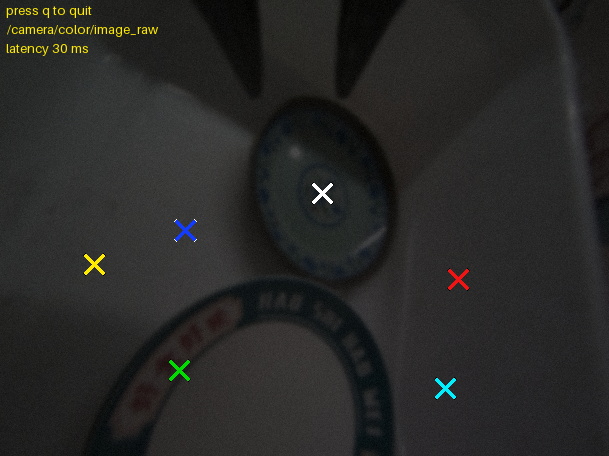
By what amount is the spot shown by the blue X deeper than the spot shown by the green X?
~3.8 centimetres.
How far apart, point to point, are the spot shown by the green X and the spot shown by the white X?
~15.7 centimetres.
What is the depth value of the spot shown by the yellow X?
~14.4 centimetres.
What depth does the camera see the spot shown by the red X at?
~19.0 centimetres.
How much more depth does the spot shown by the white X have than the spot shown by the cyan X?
~5.3 centimetres.
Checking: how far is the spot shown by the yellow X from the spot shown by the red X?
~23.8 centimetres.
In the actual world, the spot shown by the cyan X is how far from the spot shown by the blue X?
~20.1 centimetres.
